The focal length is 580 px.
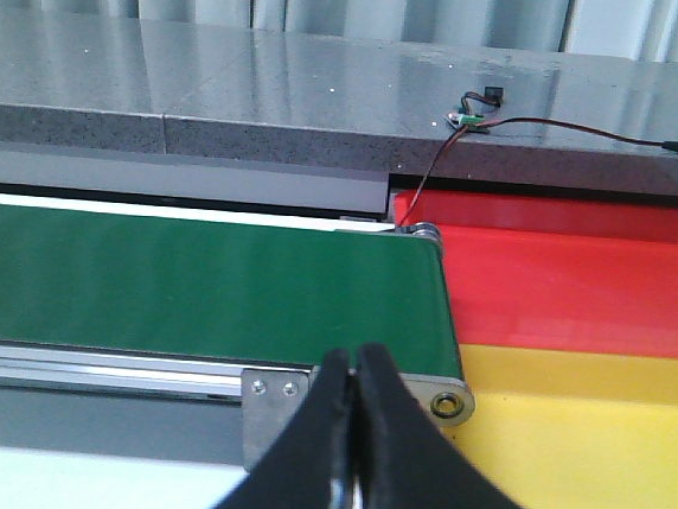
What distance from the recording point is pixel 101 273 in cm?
35.4

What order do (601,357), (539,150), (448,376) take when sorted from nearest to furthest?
(448,376) < (601,357) < (539,150)

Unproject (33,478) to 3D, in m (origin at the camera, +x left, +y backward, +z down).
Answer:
(0.158, -0.313, 0.116)

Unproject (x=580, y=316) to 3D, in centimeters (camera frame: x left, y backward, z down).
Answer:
(-19.2, -46.6, 4.9)

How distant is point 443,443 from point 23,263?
0.347 m

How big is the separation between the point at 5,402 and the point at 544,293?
0.395 metres

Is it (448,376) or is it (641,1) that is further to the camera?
(641,1)

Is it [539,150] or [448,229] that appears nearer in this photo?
[539,150]

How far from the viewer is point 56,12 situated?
109.0 cm

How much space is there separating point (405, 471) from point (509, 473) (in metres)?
0.281

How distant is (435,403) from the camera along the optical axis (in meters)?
0.289

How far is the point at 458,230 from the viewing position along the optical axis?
592 mm

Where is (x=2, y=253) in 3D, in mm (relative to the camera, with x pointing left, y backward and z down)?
(208, -369, -1)

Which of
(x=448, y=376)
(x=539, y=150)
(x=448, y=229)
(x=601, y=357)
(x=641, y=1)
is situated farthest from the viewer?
(x=641, y=1)

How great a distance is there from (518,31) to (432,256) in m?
0.913

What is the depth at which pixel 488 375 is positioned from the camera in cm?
37.9

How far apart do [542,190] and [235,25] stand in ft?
2.436

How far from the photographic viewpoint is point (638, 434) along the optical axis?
13.96 inches

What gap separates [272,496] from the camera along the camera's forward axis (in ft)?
0.223

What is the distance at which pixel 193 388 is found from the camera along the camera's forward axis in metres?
0.298

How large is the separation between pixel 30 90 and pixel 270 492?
0.648 metres

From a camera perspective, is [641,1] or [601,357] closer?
[601,357]

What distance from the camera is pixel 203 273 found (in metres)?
0.361
